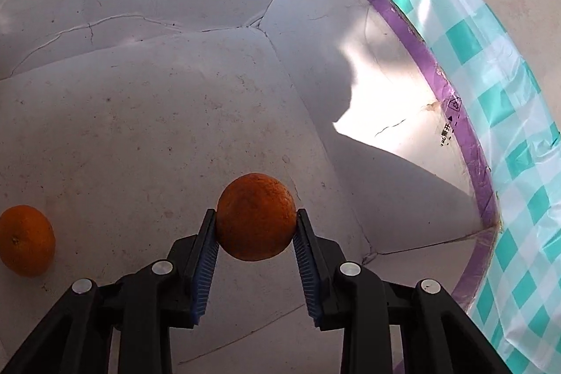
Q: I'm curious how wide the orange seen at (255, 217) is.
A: ~3.3 cm
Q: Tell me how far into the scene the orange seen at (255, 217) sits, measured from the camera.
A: ~10.2 cm
